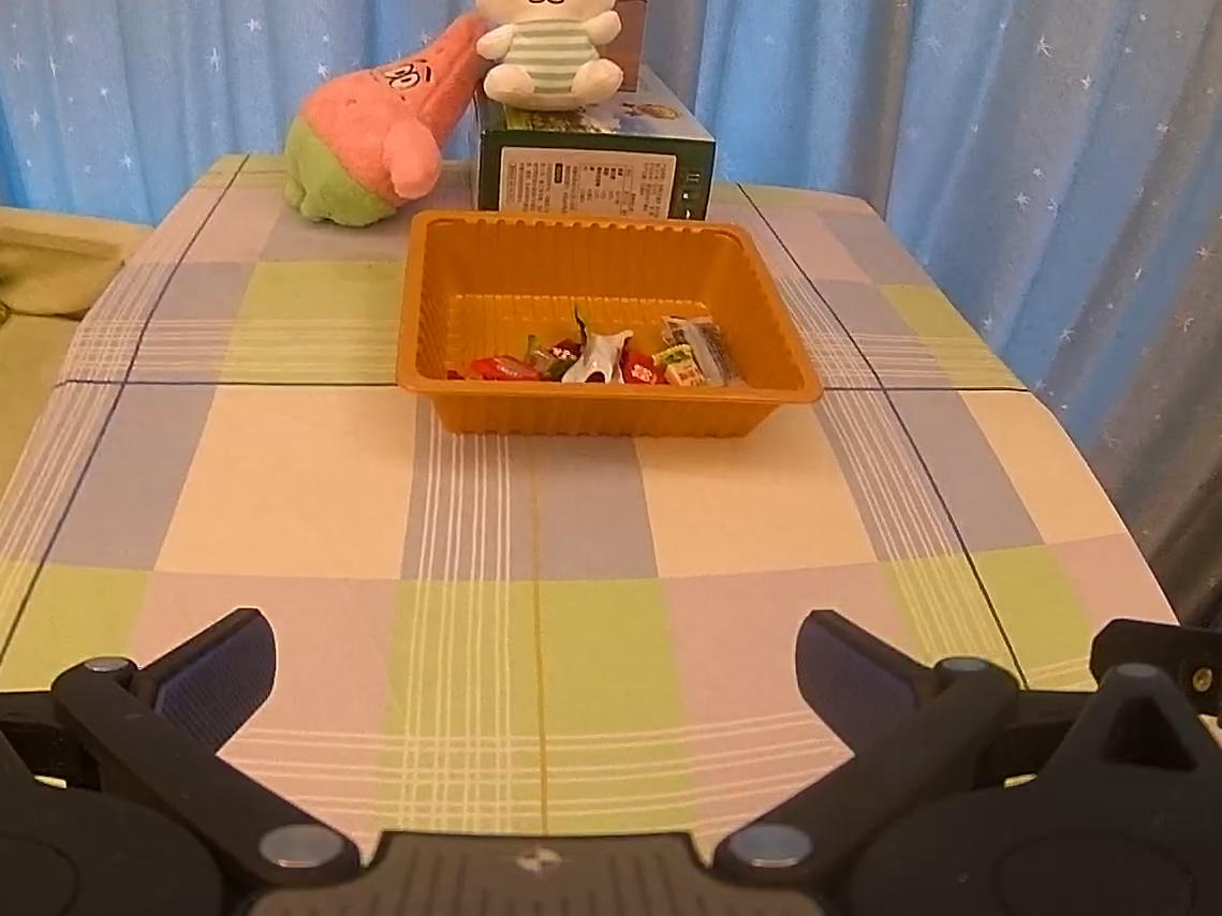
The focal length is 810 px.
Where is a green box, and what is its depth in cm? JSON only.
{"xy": [626, 157], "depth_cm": 66.7}
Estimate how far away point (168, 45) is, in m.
1.040
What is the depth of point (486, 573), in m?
0.455
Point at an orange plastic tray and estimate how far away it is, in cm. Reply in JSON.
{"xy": [489, 283], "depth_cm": 65.5}
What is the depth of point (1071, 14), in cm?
73.5
